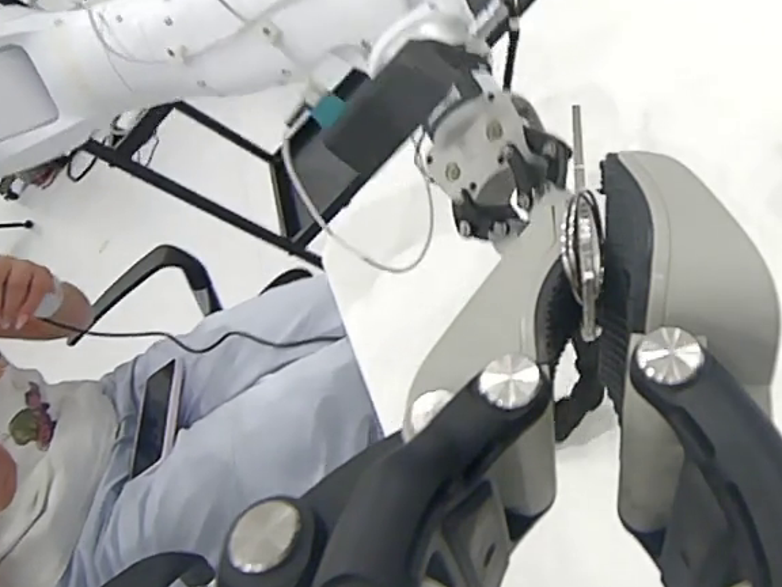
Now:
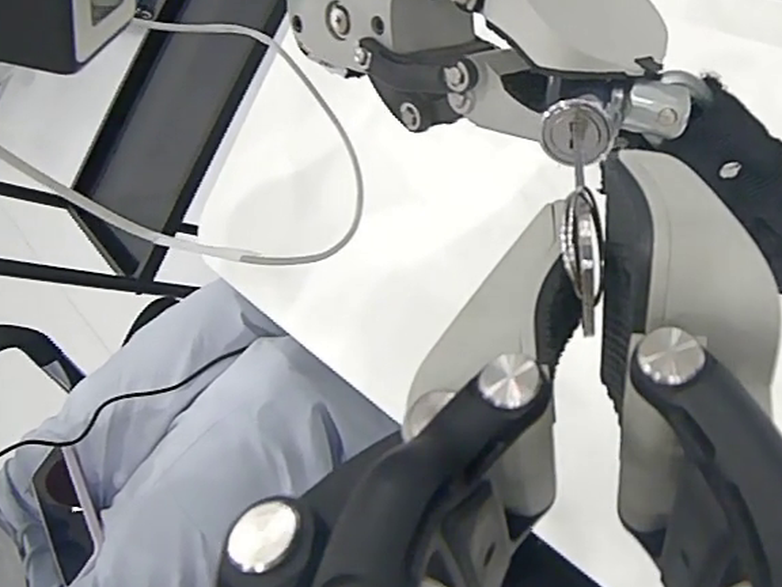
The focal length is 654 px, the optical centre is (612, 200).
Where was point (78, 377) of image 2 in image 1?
[216, 307]
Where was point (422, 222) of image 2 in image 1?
hidden
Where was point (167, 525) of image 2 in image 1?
[219, 463]
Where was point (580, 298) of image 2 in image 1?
on the gripper
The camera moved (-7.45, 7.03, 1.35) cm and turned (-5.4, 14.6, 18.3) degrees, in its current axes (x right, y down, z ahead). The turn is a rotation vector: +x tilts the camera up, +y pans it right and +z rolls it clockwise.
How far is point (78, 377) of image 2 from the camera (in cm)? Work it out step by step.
Same point in image 1: (216, 307)
Lens distortion: too large to triangulate
Depth by eye ~ 85.6 cm
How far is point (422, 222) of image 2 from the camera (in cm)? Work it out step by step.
Same point in image 1: hidden, so can't triangulate
Depth by eye ~ 53.4 cm
